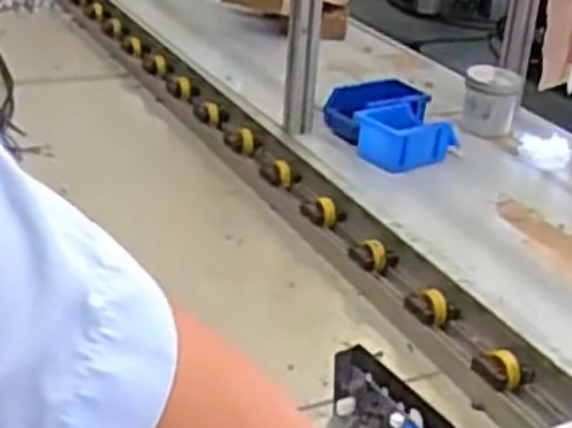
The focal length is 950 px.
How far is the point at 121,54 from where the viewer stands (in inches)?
86.72

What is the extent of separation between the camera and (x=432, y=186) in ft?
4.952

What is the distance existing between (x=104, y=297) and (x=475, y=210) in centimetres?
121.7

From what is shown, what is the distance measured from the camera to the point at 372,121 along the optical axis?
1527 mm

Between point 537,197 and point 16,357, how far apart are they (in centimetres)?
135.5

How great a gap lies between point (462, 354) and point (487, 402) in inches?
3.11

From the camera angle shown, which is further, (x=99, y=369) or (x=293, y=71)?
(x=293, y=71)

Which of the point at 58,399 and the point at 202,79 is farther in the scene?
the point at 202,79

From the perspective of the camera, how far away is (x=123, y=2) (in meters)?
2.583

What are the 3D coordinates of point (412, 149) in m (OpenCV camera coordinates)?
(0.208, -0.106, 1.556)

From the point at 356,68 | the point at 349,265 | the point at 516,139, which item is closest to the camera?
the point at 349,265

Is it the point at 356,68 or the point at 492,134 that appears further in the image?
the point at 356,68

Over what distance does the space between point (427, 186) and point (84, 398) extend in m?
1.300

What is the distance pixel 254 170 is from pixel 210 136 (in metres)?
0.166

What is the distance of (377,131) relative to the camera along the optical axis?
1.514m

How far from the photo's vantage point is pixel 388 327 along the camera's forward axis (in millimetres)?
1235

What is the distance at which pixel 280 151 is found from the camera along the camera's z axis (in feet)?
5.198

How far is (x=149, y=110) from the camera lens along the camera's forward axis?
1962 millimetres

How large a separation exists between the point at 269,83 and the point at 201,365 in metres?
1.590

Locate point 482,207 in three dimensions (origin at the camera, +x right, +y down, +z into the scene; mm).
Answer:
(298, -10, 1427)

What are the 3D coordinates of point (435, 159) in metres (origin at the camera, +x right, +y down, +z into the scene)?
(0.252, -0.093, 1.596)

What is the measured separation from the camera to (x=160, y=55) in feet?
6.822

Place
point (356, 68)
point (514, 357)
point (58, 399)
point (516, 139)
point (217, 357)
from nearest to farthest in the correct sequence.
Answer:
point (58, 399) < point (217, 357) < point (514, 357) < point (516, 139) < point (356, 68)
